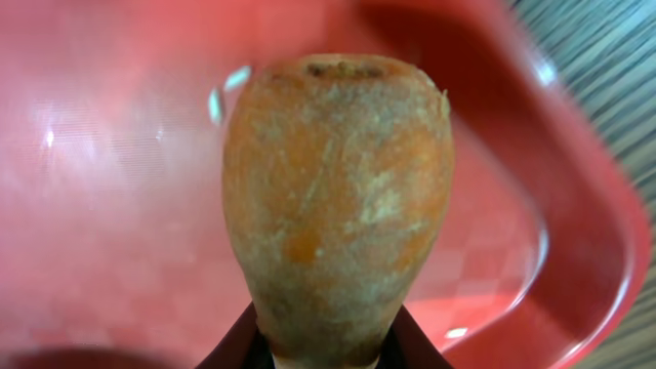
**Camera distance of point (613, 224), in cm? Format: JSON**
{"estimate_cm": 7.3}

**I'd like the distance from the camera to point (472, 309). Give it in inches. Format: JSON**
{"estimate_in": 4.2}

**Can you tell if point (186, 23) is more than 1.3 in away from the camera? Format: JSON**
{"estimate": true}

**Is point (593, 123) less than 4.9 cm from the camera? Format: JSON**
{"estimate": false}

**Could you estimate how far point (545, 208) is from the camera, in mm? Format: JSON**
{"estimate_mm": 84}

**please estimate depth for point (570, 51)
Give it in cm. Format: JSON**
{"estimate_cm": 6.9}

